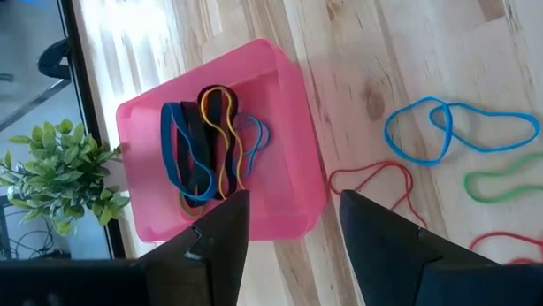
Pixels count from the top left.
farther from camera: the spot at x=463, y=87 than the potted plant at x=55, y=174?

nope

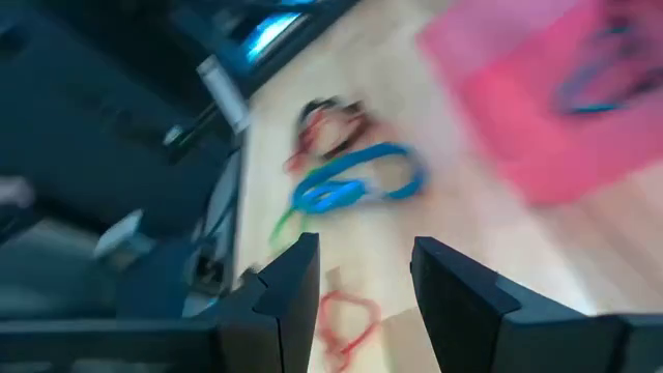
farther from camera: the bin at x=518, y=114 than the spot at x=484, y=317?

yep

